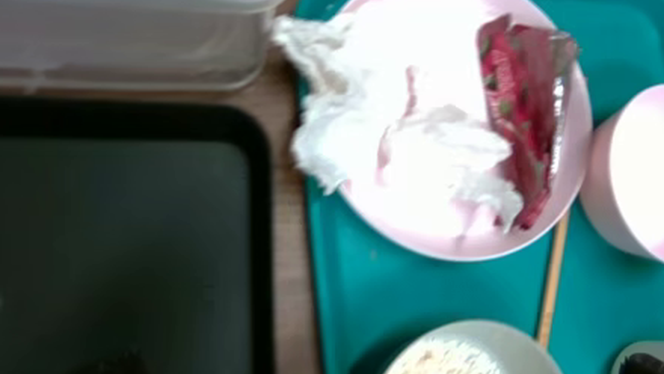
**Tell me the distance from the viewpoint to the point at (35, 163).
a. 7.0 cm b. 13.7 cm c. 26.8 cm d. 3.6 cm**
c. 26.8 cm

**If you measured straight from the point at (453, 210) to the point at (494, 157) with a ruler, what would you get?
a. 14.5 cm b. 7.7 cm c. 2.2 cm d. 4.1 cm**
d. 4.1 cm

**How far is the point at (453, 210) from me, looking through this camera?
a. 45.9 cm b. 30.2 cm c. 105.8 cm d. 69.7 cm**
b. 30.2 cm

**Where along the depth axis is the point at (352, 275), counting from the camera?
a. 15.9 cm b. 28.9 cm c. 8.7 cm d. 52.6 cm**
b. 28.9 cm

